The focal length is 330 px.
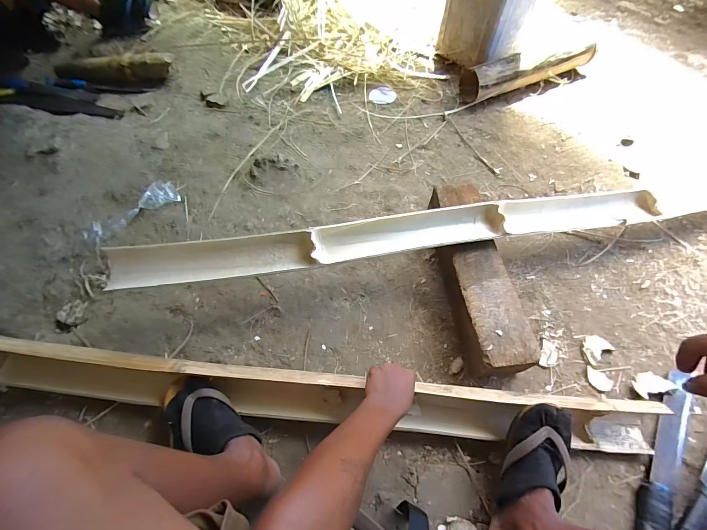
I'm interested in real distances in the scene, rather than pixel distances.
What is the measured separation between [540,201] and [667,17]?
4.696 feet

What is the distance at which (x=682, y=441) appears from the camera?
23.72 inches

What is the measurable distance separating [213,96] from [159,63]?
236mm

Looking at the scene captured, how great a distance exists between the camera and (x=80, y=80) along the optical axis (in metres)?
1.149

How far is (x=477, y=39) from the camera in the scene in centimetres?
110.9

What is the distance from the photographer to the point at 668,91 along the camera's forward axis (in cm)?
113.2

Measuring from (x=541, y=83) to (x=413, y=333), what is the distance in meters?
0.955

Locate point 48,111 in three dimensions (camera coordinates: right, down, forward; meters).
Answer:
(-1.015, -0.511, 1.104)

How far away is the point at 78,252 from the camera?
822 millimetres

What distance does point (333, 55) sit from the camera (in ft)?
3.913

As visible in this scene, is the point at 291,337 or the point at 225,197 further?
the point at 225,197

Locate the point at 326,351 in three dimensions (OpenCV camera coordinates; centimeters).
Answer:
(-5.8, 18.7, 69.9)

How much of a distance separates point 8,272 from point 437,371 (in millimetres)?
1013

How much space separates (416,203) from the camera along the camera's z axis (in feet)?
2.926

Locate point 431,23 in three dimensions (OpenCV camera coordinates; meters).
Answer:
(0.305, -0.937, 1.306)

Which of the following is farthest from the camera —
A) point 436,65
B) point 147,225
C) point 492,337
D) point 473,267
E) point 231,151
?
point 436,65

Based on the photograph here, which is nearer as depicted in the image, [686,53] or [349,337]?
[349,337]

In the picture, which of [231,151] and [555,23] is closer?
[231,151]

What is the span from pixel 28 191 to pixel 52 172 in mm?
77

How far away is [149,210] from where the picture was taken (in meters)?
0.864

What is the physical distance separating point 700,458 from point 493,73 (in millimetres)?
1041

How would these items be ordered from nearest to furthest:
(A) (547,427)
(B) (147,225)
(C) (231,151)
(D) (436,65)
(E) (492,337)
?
(A) (547,427), (E) (492,337), (B) (147,225), (C) (231,151), (D) (436,65)

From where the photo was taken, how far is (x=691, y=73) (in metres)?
1.180
